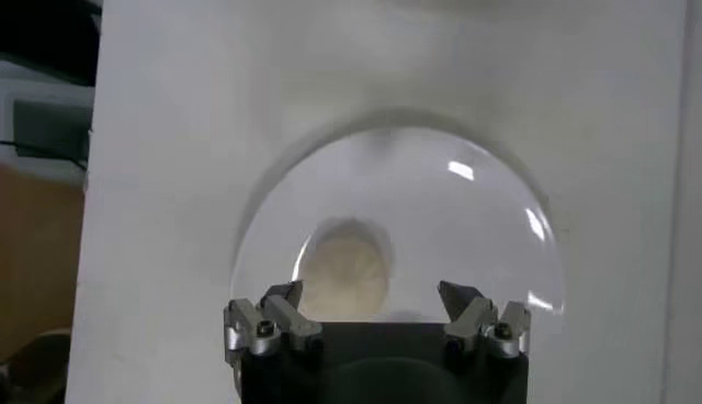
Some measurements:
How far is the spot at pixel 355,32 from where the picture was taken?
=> 13.7 in
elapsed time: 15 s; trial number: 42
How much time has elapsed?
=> 15 seconds
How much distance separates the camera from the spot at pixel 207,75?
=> 13.2 in
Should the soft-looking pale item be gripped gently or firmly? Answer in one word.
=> Gently
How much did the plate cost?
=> Can't tell from the photo.
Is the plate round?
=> Yes, it's round.
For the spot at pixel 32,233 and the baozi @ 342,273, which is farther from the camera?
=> the spot at pixel 32,233
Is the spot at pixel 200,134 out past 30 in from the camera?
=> no
